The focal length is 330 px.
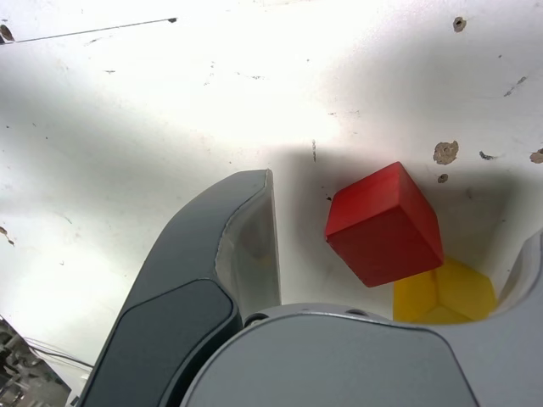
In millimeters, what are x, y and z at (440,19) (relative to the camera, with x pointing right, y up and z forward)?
(68, 73, 129)

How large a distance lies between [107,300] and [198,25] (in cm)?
30.7

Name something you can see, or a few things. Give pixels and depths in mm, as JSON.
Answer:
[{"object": "red cube", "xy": [383, 225], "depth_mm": 144}, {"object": "yellow cube", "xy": [445, 292], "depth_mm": 172}]

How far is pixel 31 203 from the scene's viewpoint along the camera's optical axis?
0.29m

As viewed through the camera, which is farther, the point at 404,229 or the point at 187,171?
the point at 187,171

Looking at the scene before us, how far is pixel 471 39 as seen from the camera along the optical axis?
0.427 ft

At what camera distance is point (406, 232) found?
0.14 meters

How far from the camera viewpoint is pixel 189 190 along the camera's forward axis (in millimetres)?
223

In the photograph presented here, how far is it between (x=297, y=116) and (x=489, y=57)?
0.09m

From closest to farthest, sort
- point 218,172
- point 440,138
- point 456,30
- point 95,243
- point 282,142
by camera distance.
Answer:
point 456,30 < point 440,138 < point 282,142 < point 218,172 < point 95,243

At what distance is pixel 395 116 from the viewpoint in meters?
0.16

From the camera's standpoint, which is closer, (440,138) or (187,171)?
(440,138)

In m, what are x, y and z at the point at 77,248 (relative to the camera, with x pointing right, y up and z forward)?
(-0.180, -0.042, 0.309)

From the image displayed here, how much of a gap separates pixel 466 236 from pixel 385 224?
7.2 centimetres

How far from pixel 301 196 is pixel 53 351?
0.52 meters

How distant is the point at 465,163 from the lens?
15.9 centimetres

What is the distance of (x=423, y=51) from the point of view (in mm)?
137

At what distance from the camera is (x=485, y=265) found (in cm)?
19.1
